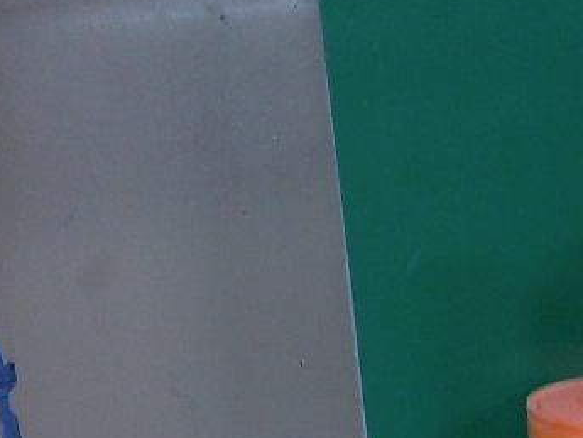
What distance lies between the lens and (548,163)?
241 mm

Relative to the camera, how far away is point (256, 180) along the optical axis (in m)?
0.326

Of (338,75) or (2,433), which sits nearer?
(338,75)

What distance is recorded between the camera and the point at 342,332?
326 mm

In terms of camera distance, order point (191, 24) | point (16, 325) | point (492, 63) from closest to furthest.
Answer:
point (492, 63) → point (191, 24) → point (16, 325)

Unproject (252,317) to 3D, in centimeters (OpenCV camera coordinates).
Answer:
(-1.6, 4.1, 33.1)

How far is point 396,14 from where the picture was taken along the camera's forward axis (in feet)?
0.796

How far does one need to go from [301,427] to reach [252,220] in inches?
3.54

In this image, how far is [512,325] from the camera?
247 millimetres

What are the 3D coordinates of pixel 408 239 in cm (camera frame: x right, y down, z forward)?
(3.7, 0.7, 24.8)

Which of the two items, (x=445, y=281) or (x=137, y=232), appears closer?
(x=445, y=281)

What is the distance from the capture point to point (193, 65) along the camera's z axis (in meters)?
0.325

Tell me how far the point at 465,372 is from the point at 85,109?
7.49 inches

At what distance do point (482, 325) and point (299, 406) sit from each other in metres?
0.111

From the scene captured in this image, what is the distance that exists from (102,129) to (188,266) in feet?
0.221

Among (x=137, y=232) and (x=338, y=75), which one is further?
(x=137, y=232)

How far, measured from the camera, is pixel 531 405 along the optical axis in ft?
0.708

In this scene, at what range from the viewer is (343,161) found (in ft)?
0.815

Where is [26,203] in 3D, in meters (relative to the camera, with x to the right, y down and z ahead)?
(-0.112, -0.006, 0.340)

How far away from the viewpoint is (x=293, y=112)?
12.64 inches

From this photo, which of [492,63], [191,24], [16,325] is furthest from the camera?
[16,325]

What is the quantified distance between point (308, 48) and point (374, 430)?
6.05 inches

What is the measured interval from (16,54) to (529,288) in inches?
9.04
